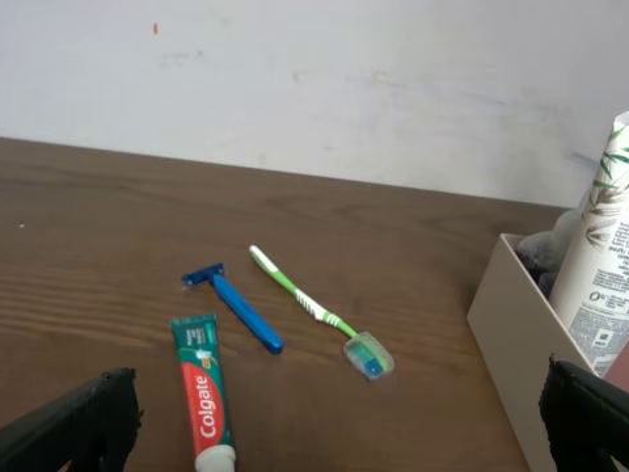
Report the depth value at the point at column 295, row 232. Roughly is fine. 0.48 m
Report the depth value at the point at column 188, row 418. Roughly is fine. 0.27 m
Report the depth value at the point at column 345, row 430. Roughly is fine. 0.28 m
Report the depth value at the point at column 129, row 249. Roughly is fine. 0.42 m
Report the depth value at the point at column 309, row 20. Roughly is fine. 0.52 m
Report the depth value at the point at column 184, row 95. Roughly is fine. 0.57 m
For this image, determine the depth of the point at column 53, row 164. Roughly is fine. 0.55 m
